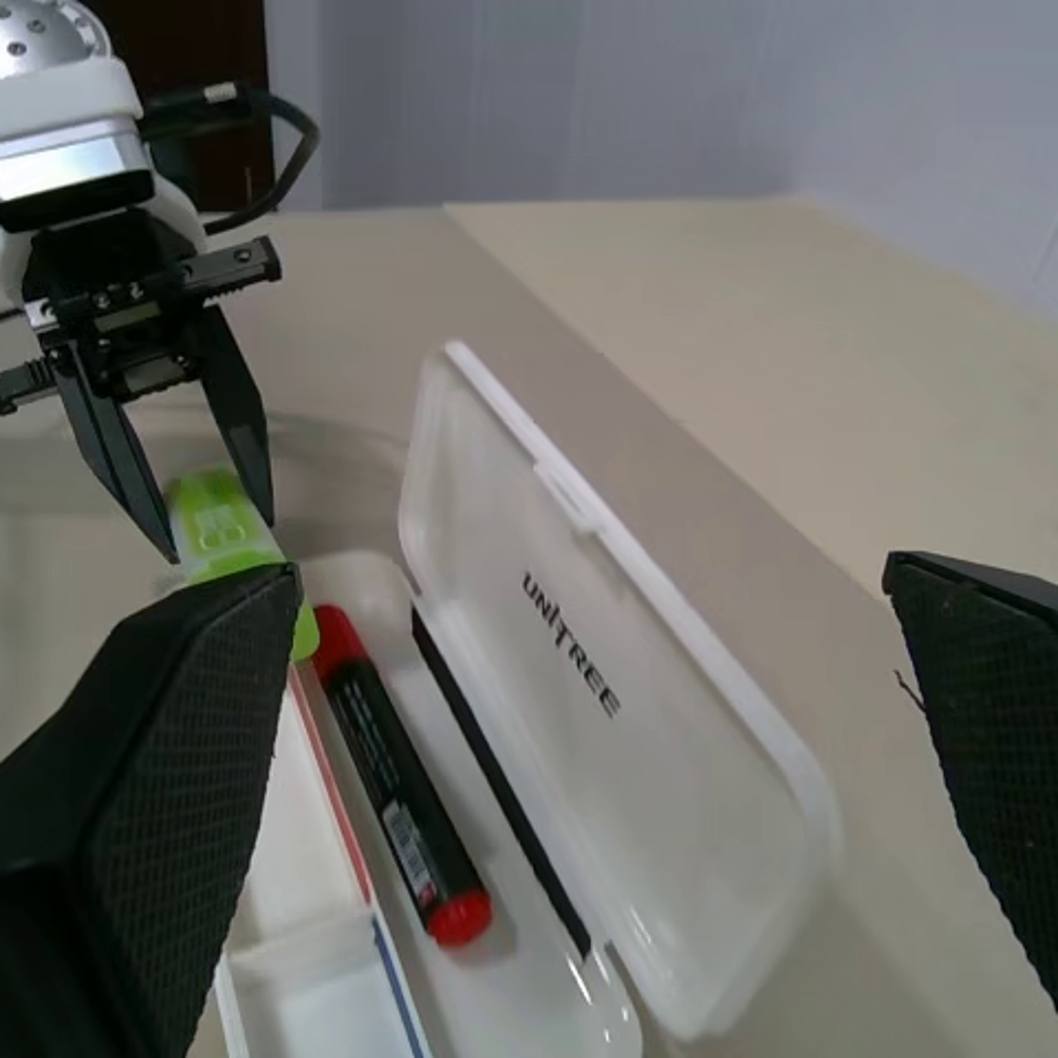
How far back from the lens is the red marker at <389, 785>? Round it.
I'd say 22 cm.

